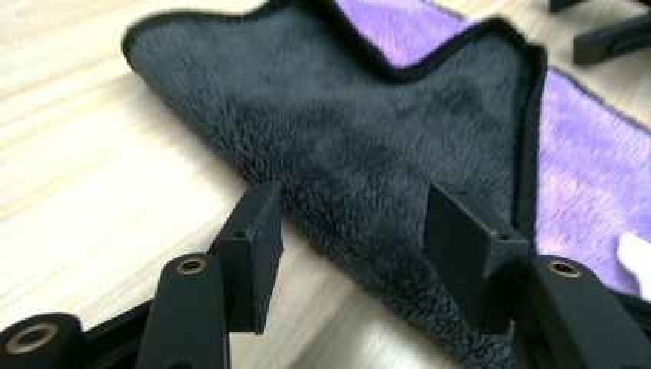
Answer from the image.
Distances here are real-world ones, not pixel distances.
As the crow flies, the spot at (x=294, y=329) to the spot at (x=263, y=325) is 37 mm.
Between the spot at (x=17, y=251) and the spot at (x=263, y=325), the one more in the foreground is the spot at (x=263, y=325).
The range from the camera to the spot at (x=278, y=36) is 179 mm.
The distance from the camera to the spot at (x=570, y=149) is 178 mm.
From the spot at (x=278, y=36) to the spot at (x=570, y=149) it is 169 mm.
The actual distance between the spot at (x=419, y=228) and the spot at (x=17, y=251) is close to 134 mm.
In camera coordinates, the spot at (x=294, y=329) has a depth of 108 mm.
